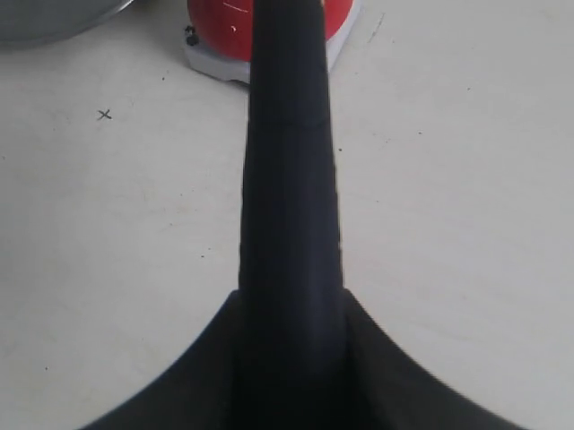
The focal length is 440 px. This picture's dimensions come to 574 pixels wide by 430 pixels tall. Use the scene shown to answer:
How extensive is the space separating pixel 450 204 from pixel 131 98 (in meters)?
0.203

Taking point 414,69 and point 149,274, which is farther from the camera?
point 414,69

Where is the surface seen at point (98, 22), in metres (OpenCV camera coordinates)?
(-0.117, -0.109, 0.278)

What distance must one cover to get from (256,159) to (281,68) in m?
0.022

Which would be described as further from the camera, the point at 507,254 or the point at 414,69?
the point at 414,69

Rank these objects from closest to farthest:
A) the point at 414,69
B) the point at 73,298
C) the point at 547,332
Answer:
1. the point at 547,332
2. the point at 73,298
3. the point at 414,69

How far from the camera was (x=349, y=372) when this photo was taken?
78mm

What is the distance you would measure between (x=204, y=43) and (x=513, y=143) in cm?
18.7

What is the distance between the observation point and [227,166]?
0.863ft

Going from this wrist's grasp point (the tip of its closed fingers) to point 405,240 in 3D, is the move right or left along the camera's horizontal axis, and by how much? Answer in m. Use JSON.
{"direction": "right", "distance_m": 0.065}

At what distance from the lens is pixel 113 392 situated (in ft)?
0.766

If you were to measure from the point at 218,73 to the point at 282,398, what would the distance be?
0.228 metres

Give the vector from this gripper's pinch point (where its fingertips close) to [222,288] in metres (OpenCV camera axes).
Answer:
(-0.036, 0.017, 0.124)

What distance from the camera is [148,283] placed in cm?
24.7

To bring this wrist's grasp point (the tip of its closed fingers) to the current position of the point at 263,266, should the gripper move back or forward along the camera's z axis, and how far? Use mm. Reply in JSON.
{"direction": "back", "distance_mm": 35}

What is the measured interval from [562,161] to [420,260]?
0.099 m

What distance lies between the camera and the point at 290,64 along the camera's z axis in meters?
0.099

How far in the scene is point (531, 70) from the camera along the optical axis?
0.878ft

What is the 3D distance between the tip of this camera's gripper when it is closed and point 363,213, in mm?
139

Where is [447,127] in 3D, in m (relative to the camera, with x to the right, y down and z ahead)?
(0.095, -0.041, 0.261)

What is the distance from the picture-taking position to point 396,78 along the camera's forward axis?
27.1 centimetres

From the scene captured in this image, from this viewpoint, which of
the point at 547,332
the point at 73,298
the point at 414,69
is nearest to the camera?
the point at 547,332

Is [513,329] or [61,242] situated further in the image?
[61,242]

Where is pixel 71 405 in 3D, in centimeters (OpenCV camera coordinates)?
(-11.2, 10.9, 23.3)

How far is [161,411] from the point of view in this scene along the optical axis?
6.5 centimetres

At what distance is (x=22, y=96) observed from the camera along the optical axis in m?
0.285

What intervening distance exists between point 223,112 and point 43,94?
117 mm
